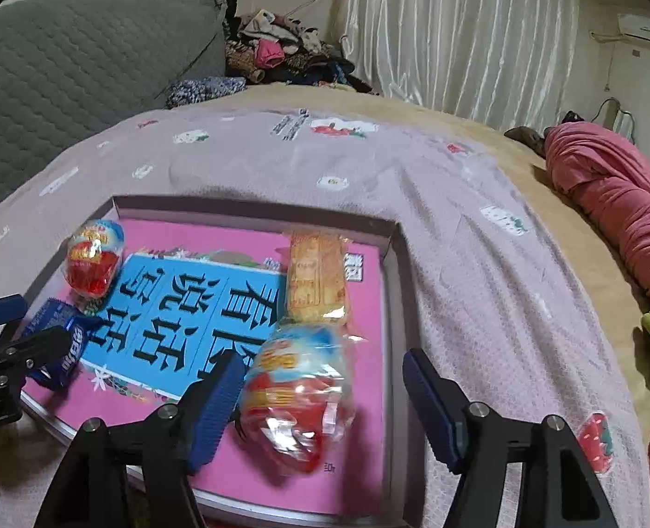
the spot at pixel (509, 299) z-depth ... 22 centimetres
the spot at pixel (461, 254) camera depth ... 26 centimetres
depth of the spot at pixel (476, 126) ... 103 centimetres
camera range to the spot at pixel (268, 113) ... 60 centimetres
Distance (the spot at pixel (224, 83), the spot at pixel (268, 113)) ... 65 centimetres
real distance the spot at pixel (476, 126) to the spot at pixel (461, 254) ... 112 centimetres
